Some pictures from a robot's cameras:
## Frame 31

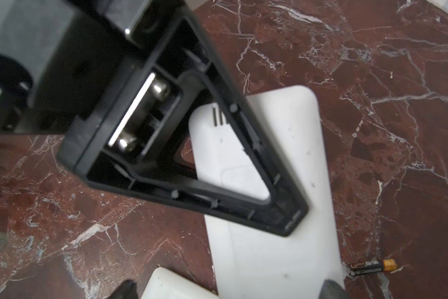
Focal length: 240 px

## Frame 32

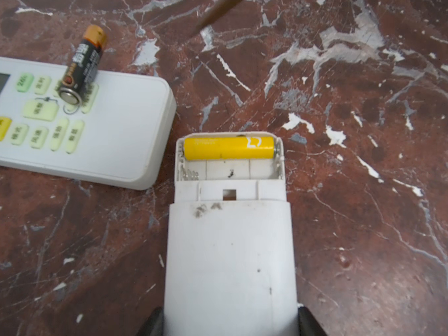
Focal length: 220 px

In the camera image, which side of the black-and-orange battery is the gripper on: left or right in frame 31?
Left

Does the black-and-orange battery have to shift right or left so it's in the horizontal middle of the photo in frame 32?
Right

